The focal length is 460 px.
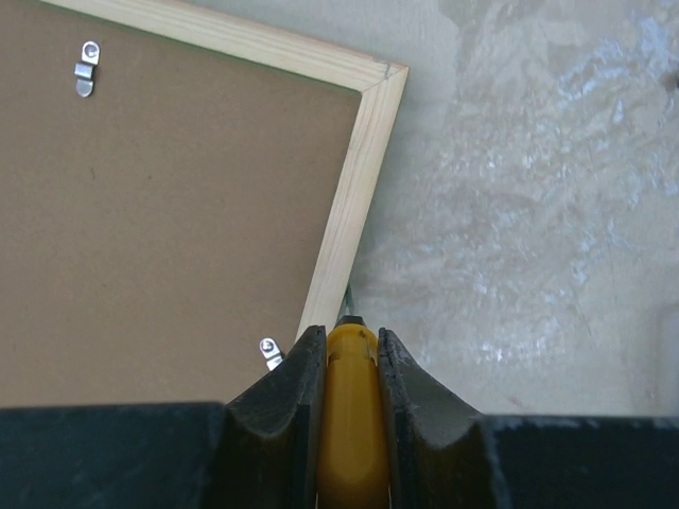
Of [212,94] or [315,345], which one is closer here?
[315,345]

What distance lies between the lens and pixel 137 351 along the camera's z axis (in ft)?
0.738

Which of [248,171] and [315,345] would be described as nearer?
[315,345]

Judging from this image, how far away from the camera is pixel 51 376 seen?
0.231 meters

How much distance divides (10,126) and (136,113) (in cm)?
5.9

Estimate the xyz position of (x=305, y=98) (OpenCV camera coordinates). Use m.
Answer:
(-0.015, -0.067, 0.198)

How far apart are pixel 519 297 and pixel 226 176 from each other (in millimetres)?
143

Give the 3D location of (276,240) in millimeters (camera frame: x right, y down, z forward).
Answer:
(-28, -6, 210)

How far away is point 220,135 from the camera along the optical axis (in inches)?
8.07

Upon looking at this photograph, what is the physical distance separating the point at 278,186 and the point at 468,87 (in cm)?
9.3

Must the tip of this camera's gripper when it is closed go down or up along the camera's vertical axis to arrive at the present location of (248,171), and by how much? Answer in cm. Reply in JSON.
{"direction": "up", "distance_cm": 6.5}

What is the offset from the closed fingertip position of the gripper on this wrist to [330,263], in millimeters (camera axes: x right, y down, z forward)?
(-9, -24, 58)

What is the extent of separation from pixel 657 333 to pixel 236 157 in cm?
20.7

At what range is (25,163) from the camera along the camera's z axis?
215 millimetres

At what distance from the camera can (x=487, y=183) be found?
0.201 meters

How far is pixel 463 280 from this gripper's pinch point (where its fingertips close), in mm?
82

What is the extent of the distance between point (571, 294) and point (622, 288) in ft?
0.074

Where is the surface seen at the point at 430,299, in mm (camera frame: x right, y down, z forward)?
(42, 21, 212)

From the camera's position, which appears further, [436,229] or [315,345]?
[436,229]

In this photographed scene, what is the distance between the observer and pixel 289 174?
8.04 inches

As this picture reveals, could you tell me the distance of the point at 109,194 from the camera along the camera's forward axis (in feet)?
0.701

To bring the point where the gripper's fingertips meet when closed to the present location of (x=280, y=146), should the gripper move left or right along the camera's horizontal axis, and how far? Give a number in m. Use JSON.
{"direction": "left", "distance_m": 0.031}

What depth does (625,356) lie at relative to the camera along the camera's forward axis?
0.206 m

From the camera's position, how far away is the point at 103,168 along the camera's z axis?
8.35 inches

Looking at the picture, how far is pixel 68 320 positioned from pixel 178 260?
64mm
